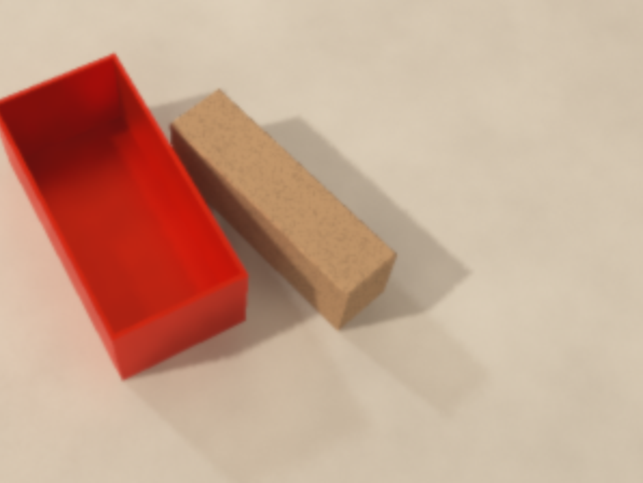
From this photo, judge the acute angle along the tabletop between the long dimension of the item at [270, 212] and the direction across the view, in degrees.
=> About 46 degrees
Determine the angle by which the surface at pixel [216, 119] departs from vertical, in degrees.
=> About 90 degrees
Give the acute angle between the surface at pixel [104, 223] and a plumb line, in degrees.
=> About 90 degrees
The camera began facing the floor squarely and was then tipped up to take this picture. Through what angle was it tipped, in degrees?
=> About 28 degrees
